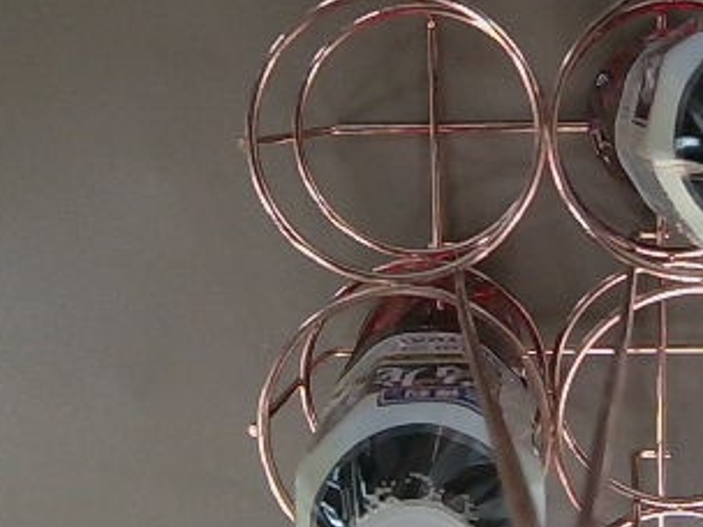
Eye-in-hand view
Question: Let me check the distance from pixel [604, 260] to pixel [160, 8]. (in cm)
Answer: Around 19.9 centimeters, point to point.

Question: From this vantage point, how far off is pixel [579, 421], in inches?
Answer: The depth is 16.9 inches.

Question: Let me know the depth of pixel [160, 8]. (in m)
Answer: 0.428 meters or so.

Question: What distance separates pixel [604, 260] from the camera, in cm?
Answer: Pixel [604, 260] sits about 41.4 centimeters away.

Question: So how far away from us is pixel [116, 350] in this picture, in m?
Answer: Maybe 0.460 meters.

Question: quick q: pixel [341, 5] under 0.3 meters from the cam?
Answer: No

